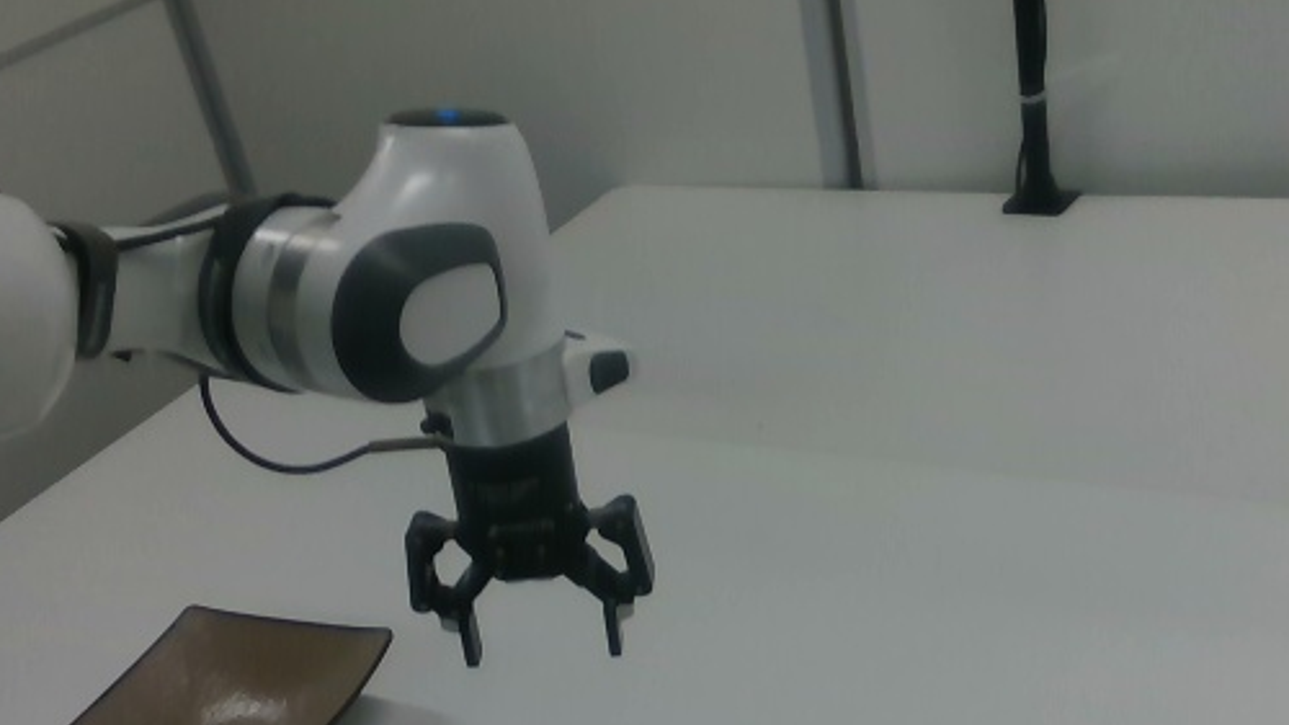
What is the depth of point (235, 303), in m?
0.80
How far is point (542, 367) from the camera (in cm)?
88.1
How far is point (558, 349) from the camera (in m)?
0.89
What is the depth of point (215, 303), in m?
0.81
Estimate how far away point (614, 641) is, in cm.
98.6
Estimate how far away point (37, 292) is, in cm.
60.6
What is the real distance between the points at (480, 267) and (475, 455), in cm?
13.5
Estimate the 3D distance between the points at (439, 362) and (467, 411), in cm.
8.5
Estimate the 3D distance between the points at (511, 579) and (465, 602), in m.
0.03
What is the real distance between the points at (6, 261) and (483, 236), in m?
0.27
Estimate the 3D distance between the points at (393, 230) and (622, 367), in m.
0.20
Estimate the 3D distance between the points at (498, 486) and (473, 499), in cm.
2.1
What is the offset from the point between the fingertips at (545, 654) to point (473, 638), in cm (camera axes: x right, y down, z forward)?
-4.5, -1.1, -0.8
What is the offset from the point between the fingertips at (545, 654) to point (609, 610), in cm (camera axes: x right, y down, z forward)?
4.3, -3.0, -3.0
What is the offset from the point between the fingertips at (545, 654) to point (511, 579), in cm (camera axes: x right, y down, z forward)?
-1.7, -4.9, -3.8
